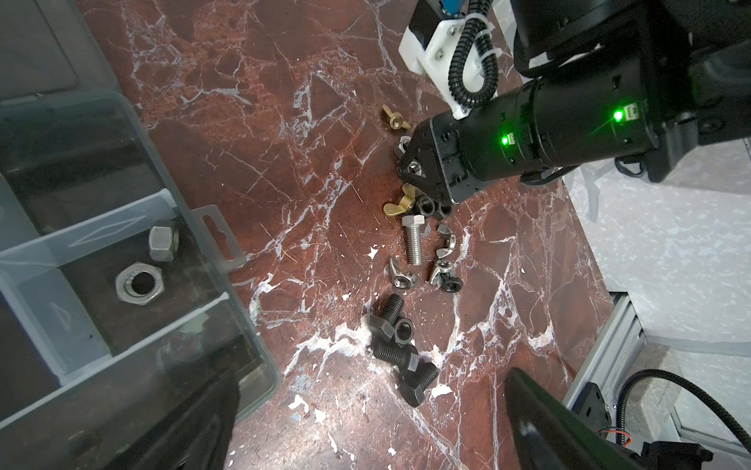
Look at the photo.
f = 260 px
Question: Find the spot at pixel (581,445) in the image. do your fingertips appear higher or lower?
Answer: Higher.

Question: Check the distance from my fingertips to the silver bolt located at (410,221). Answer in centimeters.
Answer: 19.5 cm.

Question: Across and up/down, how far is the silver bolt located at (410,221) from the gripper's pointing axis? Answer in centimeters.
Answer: Right 4.1 cm, down 2.5 cm.

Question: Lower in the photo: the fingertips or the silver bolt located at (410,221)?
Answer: The fingertips.

